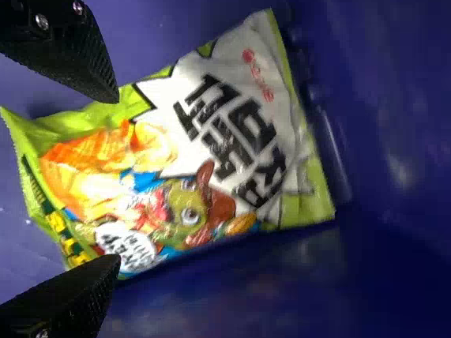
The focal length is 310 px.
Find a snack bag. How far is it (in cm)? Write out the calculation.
Location: (216, 148)
Edges: (25, 204), (304, 112)
Size in the image = sqrt((304 - 25)^2 + (204 - 112)^2) = 294 px
True size: about 22.6 cm
Depth = focal length * true size / size in the image = 310 * 22.6 / 294 = 23.8 cm
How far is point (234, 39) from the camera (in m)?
0.224
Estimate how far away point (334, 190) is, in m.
0.261
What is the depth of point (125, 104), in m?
0.234
